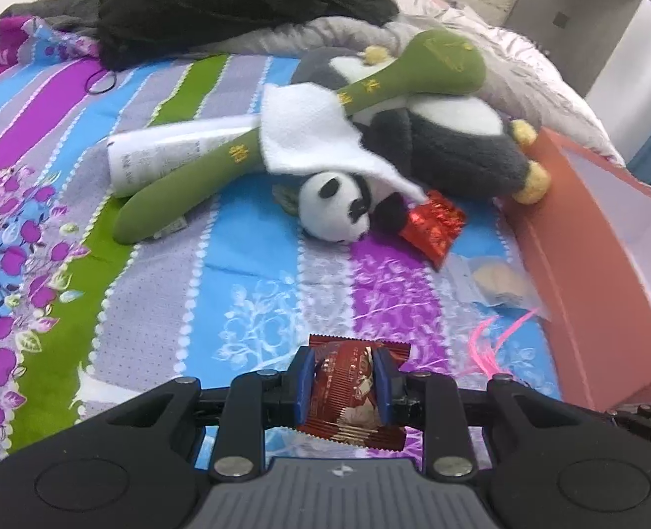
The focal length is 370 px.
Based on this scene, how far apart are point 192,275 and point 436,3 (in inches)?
46.85

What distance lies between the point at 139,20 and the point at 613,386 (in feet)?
2.318

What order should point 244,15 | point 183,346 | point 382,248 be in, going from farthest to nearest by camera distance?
point 244,15, point 382,248, point 183,346

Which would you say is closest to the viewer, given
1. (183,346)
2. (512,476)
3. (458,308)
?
(512,476)

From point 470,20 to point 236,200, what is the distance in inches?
44.01

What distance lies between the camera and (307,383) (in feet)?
0.374

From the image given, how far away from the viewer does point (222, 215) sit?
0.314m

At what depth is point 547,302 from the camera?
0.330m

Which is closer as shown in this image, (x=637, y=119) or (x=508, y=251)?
(x=508, y=251)

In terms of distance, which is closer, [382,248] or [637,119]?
[382,248]

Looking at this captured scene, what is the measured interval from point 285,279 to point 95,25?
663mm

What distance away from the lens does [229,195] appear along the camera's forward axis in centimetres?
33.1

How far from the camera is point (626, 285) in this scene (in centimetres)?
23.0

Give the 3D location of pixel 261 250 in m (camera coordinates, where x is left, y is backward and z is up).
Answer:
(0.052, -0.300, 0.011)

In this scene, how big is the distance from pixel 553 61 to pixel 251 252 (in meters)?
2.279

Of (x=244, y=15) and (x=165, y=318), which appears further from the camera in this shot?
(x=244, y=15)

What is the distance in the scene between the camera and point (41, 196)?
25.0 cm

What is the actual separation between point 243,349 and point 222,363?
18 millimetres

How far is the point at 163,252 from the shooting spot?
27.1 cm

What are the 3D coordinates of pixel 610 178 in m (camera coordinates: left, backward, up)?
(-0.420, -0.421, 0.130)

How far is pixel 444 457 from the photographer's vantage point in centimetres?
6.1

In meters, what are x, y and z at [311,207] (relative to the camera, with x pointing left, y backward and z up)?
(0.011, -0.293, 0.046)

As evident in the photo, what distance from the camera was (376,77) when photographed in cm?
34.3
